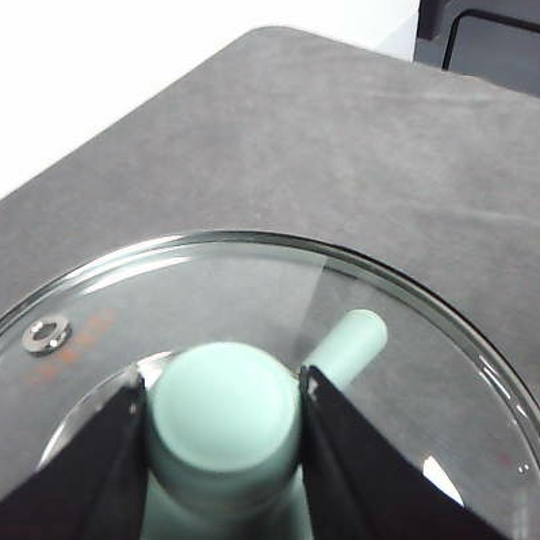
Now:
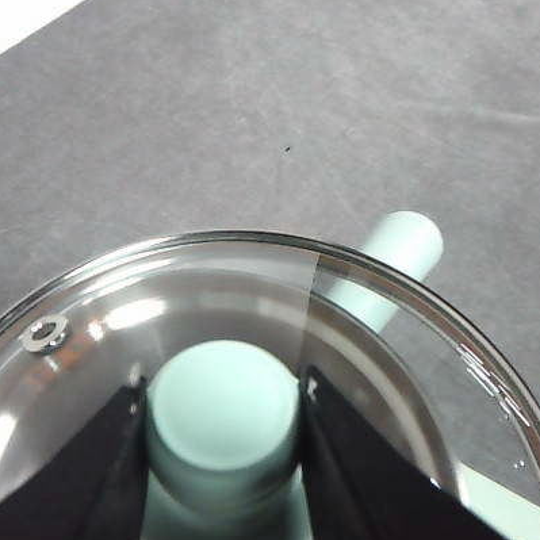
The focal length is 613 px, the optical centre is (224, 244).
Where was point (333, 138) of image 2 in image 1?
[332, 231]
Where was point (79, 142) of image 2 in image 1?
[123, 233]
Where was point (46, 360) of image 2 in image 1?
moved
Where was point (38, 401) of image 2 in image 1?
moved
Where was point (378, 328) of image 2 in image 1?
hidden
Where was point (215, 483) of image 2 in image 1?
moved
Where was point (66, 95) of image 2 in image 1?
[114, 193]
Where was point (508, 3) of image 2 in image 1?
[493, 111]
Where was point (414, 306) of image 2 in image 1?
moved
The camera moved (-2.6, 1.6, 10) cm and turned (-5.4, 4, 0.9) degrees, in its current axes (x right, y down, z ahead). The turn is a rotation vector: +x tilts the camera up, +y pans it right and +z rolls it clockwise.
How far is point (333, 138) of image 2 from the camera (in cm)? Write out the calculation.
Same point in image 1: (332, 231)
Lens distortion: small
Without the rotation = (332, 231) rotated by (5.4, -4, -0.9) degrees = (288, 172)
Disparity in x = 288 - 333 = -45 px
Pixels from centre = 288 - 224 = 64 px
Depth = (focal length · move right - pixels from centre · move ahead) / disparity = (613 · (-2.6) - 64 · 10) / (-45) = (-1593.8 - 640) / (-45) = -2233.8 / (-45) = 49.6 cm
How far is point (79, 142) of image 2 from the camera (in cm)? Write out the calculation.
Same point in image 1: (123, 233)
Lens distortion: small
Without the rotation = (123, 233) rotated by (5.4, -4, -0.9) degrees = (77, 176)
Disparity in y = 176 - 142 = 34 px
Pixels from centre = 176 - 244 = -68 px
Depth = (focal length · move down - pixels from centre · move ahead) / disparity = (613 · 1.6 - (-68) · 10) / 34 = (980.8 - (-680)) / 34 = 1660.8 / 34 = 48.8 cm
